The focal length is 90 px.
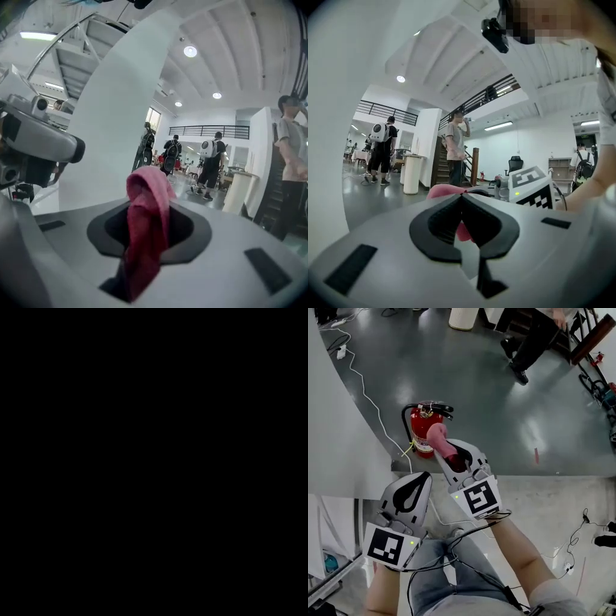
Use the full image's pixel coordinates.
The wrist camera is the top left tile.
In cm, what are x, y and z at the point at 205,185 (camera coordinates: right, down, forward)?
(125.9, 77.9, 199.2)

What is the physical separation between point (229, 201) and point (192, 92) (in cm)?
668.0

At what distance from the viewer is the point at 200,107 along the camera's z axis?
20.109 ft

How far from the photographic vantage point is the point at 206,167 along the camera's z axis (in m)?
1.991

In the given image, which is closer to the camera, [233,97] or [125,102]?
[125,102]

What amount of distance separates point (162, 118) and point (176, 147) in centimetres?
547.9

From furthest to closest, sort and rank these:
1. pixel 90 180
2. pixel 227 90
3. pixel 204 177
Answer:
pixel 227 90, pixel 204 177, pixel 90 180

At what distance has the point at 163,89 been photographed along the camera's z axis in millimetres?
5539

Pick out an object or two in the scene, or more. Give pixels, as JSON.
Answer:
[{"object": "cloth", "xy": [148, 217]}]

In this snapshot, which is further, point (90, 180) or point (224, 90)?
point (224, 90)

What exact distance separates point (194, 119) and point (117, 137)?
23.917ft

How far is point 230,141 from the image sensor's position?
165.59 inches

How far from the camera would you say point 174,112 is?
7610 millimetres

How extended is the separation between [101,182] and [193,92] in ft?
23.491

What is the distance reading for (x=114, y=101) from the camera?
1.019ft

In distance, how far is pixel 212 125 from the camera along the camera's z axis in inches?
205.71

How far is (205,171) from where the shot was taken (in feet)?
6.609

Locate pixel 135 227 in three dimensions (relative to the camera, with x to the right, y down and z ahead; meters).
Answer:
(-0.018, 0.072, 0.074)
